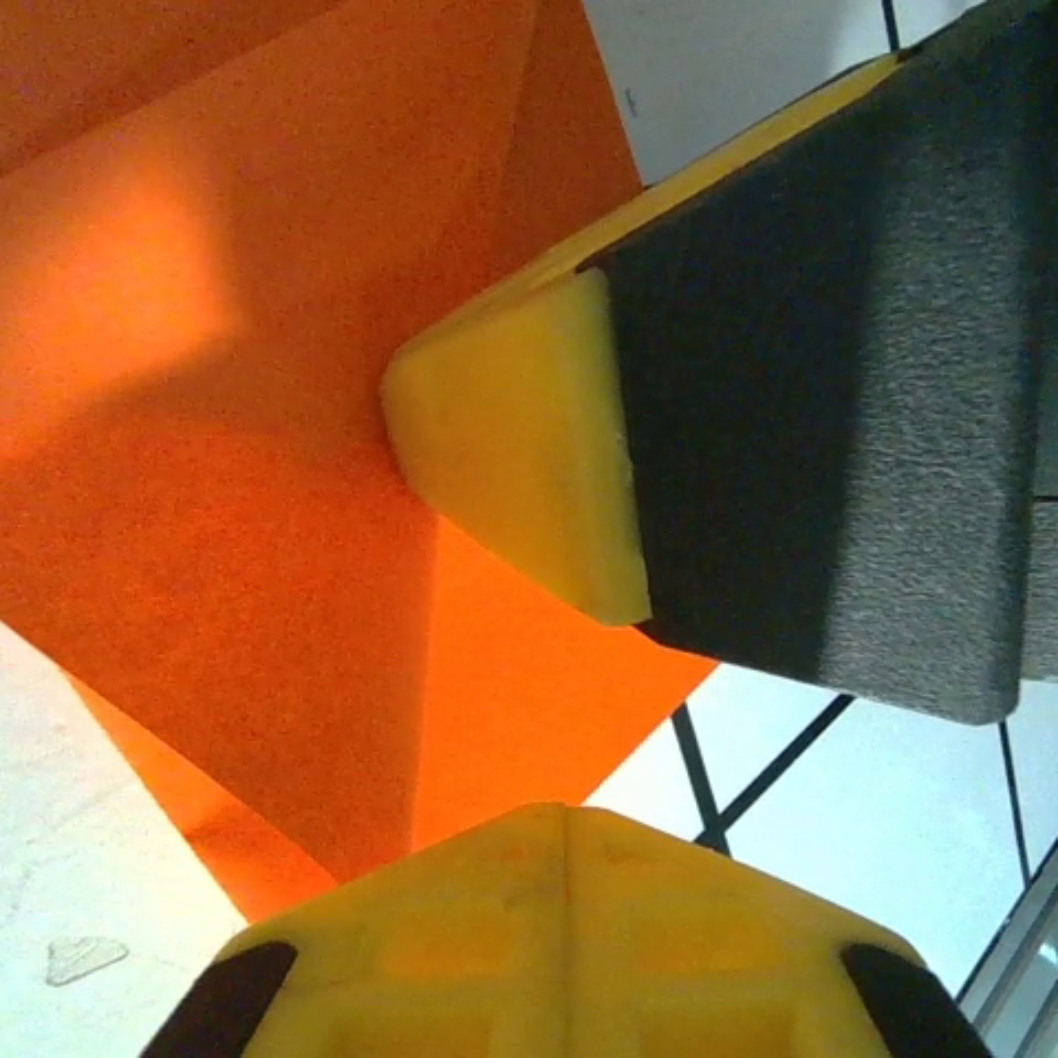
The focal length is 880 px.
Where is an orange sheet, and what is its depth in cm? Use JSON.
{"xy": [113, 362], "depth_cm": 8.4}
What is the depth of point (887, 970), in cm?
6.1
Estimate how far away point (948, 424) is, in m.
0.067
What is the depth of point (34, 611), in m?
0.082
